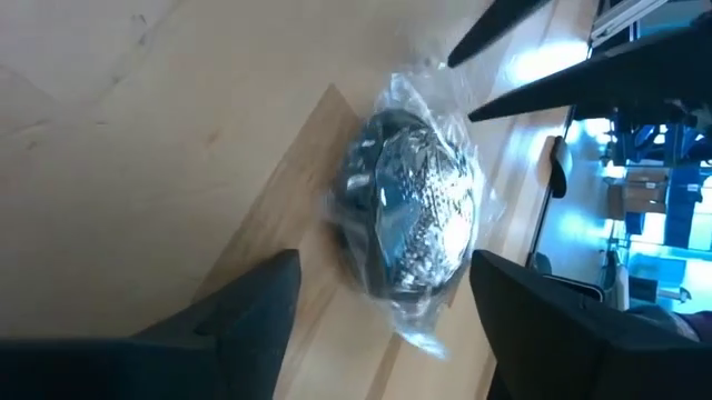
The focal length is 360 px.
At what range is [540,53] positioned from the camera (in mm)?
263

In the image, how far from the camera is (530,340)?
0.077 meters

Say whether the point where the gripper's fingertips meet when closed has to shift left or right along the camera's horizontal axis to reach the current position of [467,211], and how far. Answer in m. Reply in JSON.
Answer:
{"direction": "right", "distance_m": 0.038}

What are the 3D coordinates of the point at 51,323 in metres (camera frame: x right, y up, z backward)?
(-0.059, -0.023, -0.069)

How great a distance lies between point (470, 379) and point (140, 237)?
0.211m

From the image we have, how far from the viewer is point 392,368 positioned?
157 millimetres

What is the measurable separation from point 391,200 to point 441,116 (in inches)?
2.37

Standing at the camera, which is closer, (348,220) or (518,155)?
(348,220)

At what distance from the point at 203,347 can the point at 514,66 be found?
0.788 feet

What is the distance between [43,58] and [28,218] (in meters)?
0.029

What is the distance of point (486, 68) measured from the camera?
199 millimetres

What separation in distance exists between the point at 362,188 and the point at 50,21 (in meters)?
0.084

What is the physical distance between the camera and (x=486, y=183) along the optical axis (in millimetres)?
212

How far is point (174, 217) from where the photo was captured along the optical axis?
8.4 centimetres

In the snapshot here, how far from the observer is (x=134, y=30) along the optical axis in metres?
0.074

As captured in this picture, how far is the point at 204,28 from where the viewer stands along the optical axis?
0.278 ft

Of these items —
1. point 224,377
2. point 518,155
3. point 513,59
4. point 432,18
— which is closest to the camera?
point 224,377

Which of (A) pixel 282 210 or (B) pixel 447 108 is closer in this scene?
(A) pixel 282 210

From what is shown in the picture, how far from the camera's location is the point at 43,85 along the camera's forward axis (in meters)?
0.065

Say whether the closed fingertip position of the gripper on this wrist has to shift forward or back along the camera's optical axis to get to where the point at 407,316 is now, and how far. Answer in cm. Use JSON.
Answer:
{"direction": "forward", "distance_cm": 3.4}

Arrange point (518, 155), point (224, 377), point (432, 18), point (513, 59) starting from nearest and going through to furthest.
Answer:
point (224, 377), point (432, 18), point (513, 59), point (518, 155)

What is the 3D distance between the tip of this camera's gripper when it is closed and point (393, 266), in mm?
17

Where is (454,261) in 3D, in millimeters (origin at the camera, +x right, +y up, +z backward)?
(41, -25, -153)

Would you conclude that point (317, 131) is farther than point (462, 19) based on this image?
No

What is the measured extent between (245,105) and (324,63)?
0.105ft

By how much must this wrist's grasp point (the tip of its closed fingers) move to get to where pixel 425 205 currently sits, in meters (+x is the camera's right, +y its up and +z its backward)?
(0.015, 0.019, -0.026)

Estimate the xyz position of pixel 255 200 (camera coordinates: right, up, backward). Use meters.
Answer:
(-0.028, 0.001, -0.099)
